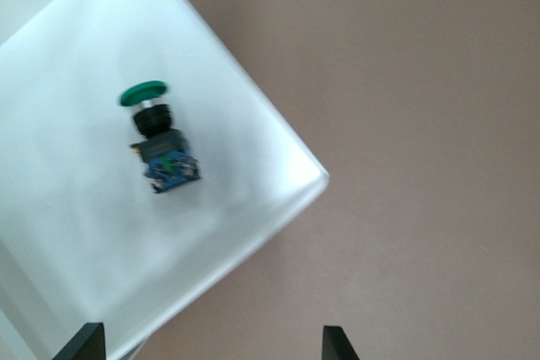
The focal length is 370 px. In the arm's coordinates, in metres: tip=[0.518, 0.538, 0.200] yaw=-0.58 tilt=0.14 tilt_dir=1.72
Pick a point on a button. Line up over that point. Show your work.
Button: at (160, 149)
Spot straight below the gripper: (248, 257)
Gap right in the image ≈ -0.054 m
Gap up in the image ≈ 0.095 m
Image right, in the arm's axes = (cos(yaw), sin(yaw)) = (cos(-0.58), sin(-0.58)) = (0.836, -0.548)
Image up, in the arm's axes = (-sin(yaw), cos(yaw)) = (0.548, 0.836)
Move = gap right × image right + gap up × image up = -0.054 × (0.836, -0.548) + 0.095 × (0.548, 0.836) = (0.007, 0.109) m
Goal = tip + move = (0.518, 0.538) + (0.007, 0.109) = (0.525, 0.647) m
Distance to move = √(0.007² + 0.109²) = 0.109 m
Lined up before moving (within 0.02 m)? 0.109 ≥ 0.02, so no
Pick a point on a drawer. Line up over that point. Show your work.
Drawer: at (39, 217)
Spot straight below the gripper: (248, 257)
Gap right in the image ≈ -0.174 m
Gap up in the image ≈ 0.045 m
Image right, in the arm's axes = (cos(yaw), sin(yaw)) = (cos(-0.58), sin(-0.58)) = (0.836, -0.548)
Image up, in the arm's axes = (-sin(yaw), cos(yaw)) = (0.548, 0.836)
Move = gap right × image right + gap up × image up = -0.174 × (0.836, -0.548) + 0.045 × (0.548, 0.836) = (-0.121, 0.133) m
Goal = tip + move = (0.518, 0.538) + (-0.121, 0.133) = (0.397, 0.671) m
Distance to move = √((-0.121)² + 0.133²) = 0.180 m
Lined up before moving (within 0.02 m)? 0.180 ≥ 0.02, so no
